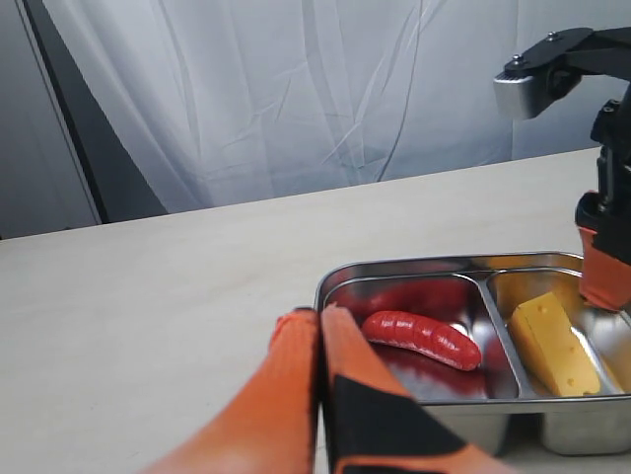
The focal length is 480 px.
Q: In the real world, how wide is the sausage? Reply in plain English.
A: 29 mm
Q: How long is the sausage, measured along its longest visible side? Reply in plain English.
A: Roughly 95 mm.
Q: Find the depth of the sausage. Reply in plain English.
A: I'd say 383 mm.
